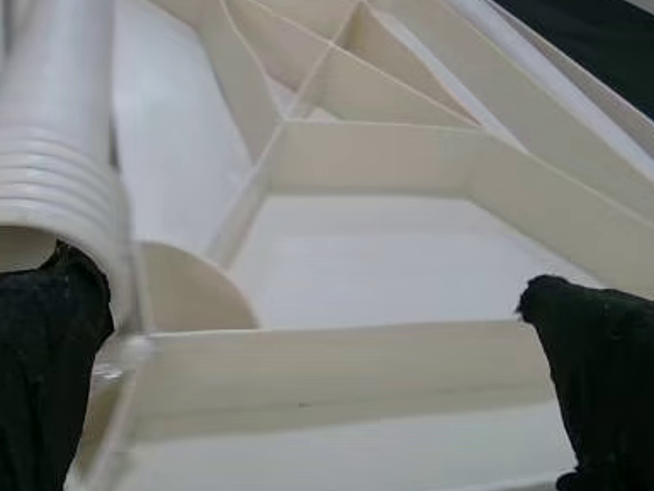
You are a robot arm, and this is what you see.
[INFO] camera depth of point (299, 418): 18 centimetres
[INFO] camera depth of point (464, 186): 29 centimetres
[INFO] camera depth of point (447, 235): 27 centimetres
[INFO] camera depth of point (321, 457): 17 centimetres
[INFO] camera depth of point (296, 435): 17 centimetres
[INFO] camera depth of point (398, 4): 46 centimetres
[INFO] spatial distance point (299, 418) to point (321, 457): 1 centimetre
